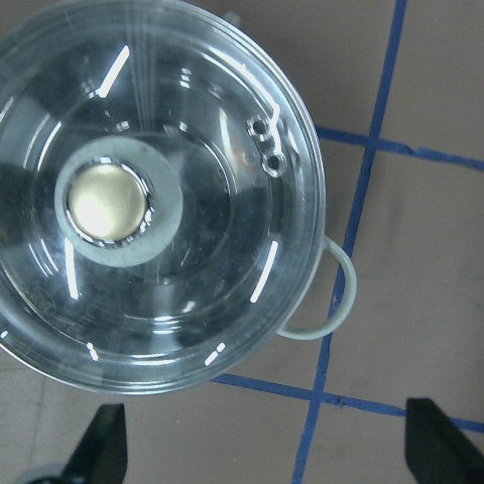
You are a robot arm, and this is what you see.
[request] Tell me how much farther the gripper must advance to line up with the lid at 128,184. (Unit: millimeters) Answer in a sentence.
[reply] The approach depth from the fingertips to the lid at 128,184 is about 76 mm.
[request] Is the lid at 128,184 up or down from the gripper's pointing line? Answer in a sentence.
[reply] To aim directly at the lid at 128,184, the end effector must shift, in its own frame, up.
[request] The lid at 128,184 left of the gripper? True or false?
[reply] True.
